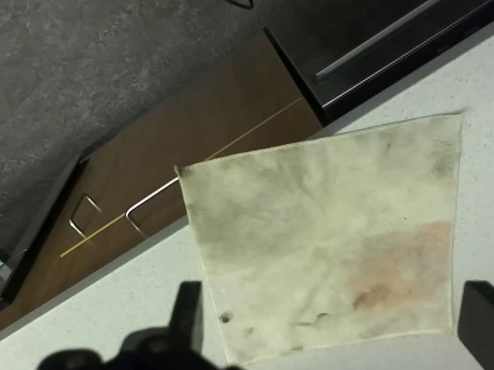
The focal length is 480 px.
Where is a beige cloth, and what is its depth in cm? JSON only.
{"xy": [323, 213], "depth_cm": 52.7}
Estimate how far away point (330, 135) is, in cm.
48.5
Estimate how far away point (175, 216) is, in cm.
56.4
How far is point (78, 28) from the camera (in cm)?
124.9
